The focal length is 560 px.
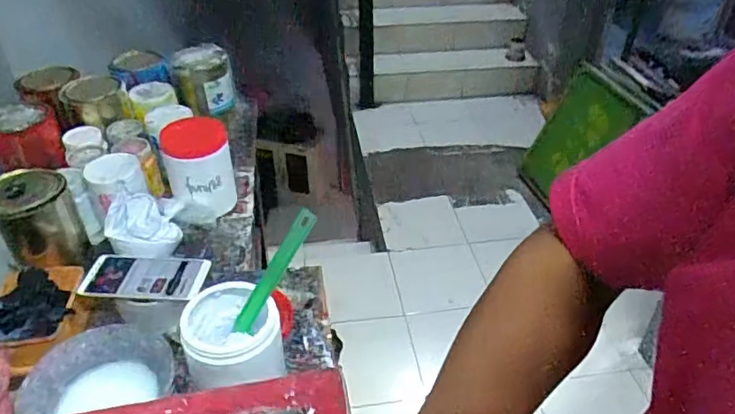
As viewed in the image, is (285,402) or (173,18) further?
(173,18)

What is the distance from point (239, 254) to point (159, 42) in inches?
20.52

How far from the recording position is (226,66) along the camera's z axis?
1109 millimetres

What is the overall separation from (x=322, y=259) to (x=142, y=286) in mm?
1417

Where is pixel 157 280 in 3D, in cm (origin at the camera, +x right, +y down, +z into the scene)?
(-27.6, 9.6, 73.7)

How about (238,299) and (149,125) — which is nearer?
(238,299)

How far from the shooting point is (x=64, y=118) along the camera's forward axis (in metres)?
0.98

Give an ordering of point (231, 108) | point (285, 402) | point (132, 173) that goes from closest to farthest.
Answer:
point (285, 402)
point (132, 173)
point (231, 108)

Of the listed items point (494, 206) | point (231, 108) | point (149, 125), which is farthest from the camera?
point (494, 206)

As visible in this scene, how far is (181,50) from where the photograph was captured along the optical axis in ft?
3.77

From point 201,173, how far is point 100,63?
518 millimetres

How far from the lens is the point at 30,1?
1047mm

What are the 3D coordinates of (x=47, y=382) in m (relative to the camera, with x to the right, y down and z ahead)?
(-0.351, 0.192, 0.618)

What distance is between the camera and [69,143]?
3.195 ft

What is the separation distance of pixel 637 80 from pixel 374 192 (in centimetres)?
118.6

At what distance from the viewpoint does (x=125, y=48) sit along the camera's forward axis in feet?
3.77

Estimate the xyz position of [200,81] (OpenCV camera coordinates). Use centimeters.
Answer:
(-33.0, -24.7, 110.7)

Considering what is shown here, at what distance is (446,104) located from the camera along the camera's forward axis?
2.89m

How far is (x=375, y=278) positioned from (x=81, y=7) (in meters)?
1.21

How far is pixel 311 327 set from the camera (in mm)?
747

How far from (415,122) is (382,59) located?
1.419 ft

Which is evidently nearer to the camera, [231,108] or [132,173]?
[132,173]

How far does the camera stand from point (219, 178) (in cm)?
90.4
